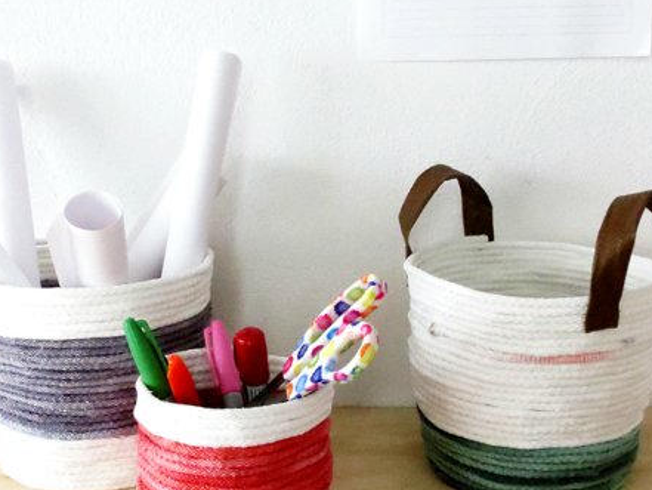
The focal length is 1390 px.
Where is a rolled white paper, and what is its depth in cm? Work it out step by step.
Position in the image: (201, 160)
Edge pixels: (178, 273), (222, 54)
Size in the image = √((222 − 178)² + (273 − 54)²) = 223 px
Real size ≈ 13.0 cm
Depth = focal length × real size ÷ size in the image = 1390 × 13.0 ÷ 223 = 81.0 cm
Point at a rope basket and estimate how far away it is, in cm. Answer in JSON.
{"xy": [535, 348], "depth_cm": 76.3}
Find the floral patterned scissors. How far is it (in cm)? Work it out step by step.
Position in the image: (336, 341)
Edge pixels: (290, 398), (382, 280)
Size in the image = √((382 − 290)² + (398 − 280)²) = 150 px
Real size ≈ 7.9 cm
Depth = focal length × real size ÷ size in the image = 1390 × 7.9 ÷ 150 = 73.2 cm
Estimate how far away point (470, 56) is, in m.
0.864
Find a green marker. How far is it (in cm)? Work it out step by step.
Position in the image: (147, 357)
Edge pixels: (130, 317), (164, 398)
Size in the image = √((164 − 130)² + (398 − 317)²) = 88 px
Real size ≈ 4.7 cm
Depth = focal length × real size ÷ size in the image = 1390 × 4.7 ÷ 88 = 74.2 cm
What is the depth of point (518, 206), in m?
0.904
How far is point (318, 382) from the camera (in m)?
0.728
